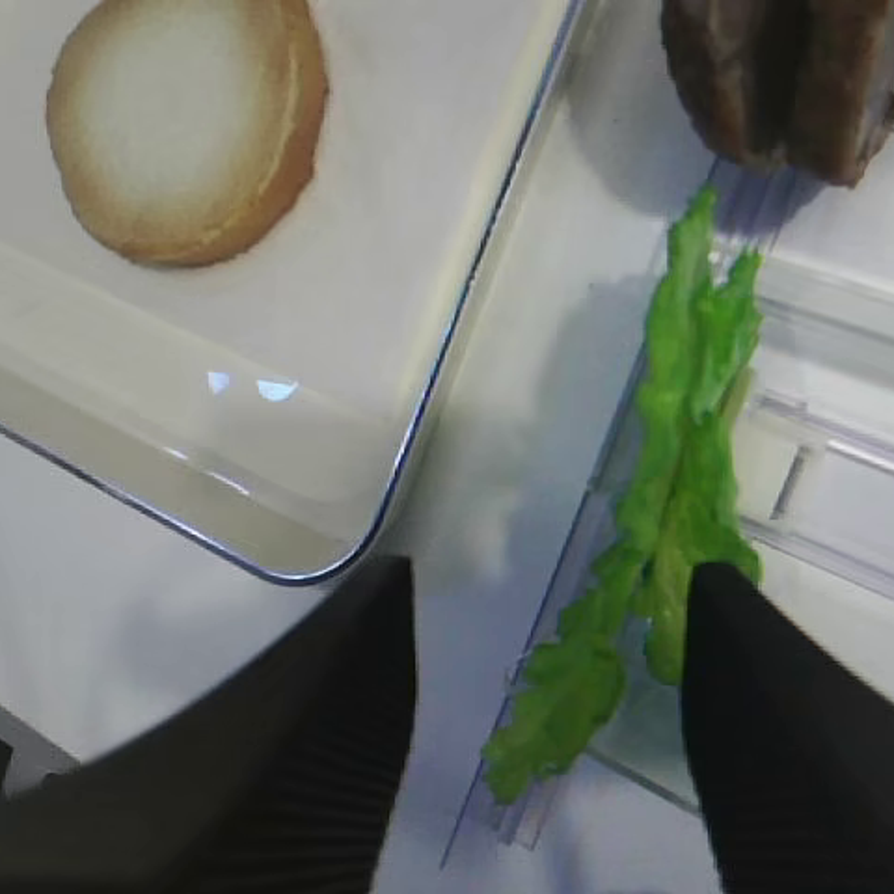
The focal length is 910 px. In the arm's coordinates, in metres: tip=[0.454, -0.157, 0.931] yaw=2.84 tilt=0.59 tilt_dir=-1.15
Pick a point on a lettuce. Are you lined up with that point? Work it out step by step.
Lettuce: pixel (678, 488)
Spot straight below the gripper: (745, 543)
Gap right in the image ≈ 0.009 m, ignoring height (the point only appears left of the landing spot because of the viewpoint)
Gap up in the image ≈ 0.015 m
Image right, in the arm's axes = (cos(yaw), sin(yaw)) = (cos(2.84), sin(2.84)) = (-0.955, 0.297)
Image up, in the arm's axes = (-sin(yaw), cos(yaw)) = (-0.297, -0.955)
Move = gap right * image right + gap up * image up = 0.009 * (-0.955, 0.297) + 0.015 * (-0.297, -0.955) = (-0.013, -0.012) m
Goal = tip + move = (0.454, -0.157) + (-0.013, -0.012) = (0.441, -0.169) m
Distance to move = sqrt((-0.013)^2 + (-0.012)^2) = 0.018 m
Lined up (within 0.02 m)? 0.018 < 0.02, so yes
